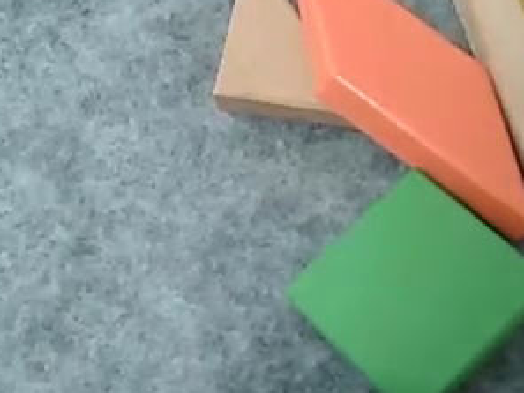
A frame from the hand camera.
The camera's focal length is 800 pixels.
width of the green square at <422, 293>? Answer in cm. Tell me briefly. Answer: The green square at <422, 293> measures 3.3 cm across.
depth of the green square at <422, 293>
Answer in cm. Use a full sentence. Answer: The green square at <422, 293> lies at roughly 13.5 cm from the camera.
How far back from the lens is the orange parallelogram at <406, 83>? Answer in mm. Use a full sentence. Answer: In this image, the depth of the orange parallelogram at <406, 83> is roughly 146 mm.
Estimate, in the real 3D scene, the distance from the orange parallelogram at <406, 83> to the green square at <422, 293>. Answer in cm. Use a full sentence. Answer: The segment joining the orange parallelogram at <406, 83> and the green square at <422, 293> has a length of 4.0 cm.
